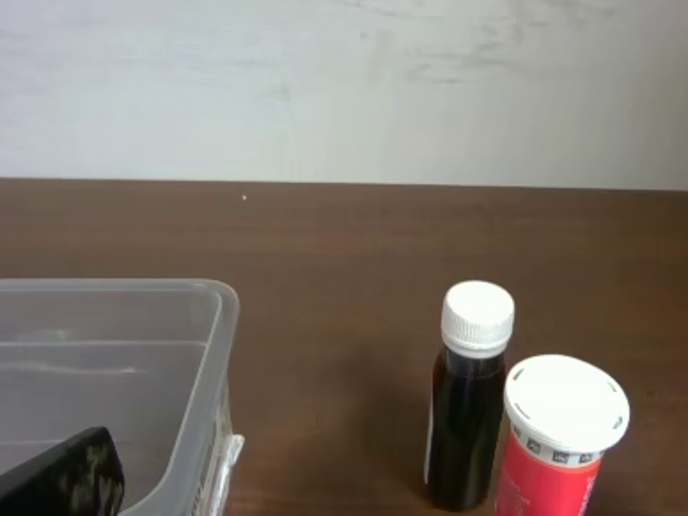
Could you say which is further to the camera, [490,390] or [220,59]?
[220,59]

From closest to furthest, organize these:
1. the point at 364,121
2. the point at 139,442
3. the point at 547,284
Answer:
the point at 139,442, the point at 547,284, the point at 364,121

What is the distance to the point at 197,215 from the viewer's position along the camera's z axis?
0.560m

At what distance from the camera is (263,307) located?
43.1 centimetres

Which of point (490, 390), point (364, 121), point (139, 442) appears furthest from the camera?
point (364, 121)

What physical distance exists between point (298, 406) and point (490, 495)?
4.69 inches

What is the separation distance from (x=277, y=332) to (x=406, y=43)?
315 mm

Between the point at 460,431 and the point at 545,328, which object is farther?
the point at 545,328

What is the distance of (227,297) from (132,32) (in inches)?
15.66

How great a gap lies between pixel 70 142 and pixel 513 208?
46.1 cm

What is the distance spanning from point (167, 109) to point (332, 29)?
0.185 metres

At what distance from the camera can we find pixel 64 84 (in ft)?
1.924

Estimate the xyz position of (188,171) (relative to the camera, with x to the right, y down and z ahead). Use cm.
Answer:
(-16.3, -9.3, 62.7)

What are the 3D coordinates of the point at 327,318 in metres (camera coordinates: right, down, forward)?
(-0.011, 0.043, 0.416)

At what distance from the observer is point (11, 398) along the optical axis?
0.313 metres

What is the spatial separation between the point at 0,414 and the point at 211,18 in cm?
38.7

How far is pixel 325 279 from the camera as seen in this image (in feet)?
1.513

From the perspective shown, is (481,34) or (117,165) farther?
(117,165)

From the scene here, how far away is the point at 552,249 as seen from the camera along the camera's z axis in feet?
1.643

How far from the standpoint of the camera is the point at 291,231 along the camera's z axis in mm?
534

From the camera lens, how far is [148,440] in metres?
0.324

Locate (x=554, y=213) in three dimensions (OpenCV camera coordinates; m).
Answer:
(0.212, -0.045, 0.562)

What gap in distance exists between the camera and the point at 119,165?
62.8 centimetres
